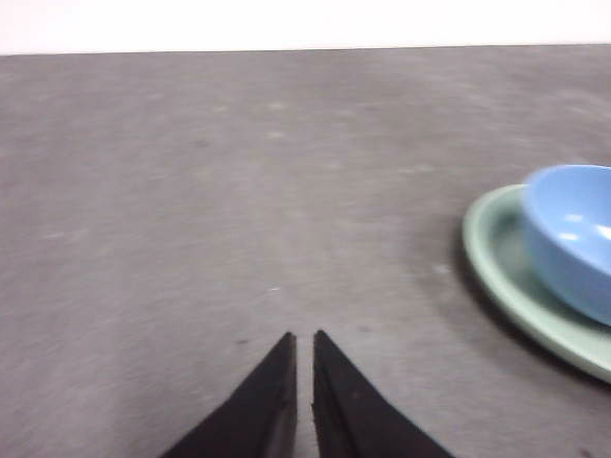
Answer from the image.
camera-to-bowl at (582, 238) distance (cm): 34.9
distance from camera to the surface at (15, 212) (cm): 35.3
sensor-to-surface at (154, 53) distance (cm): 65.0
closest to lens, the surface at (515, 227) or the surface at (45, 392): surface at (45, 392)
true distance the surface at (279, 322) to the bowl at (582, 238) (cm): 23.2
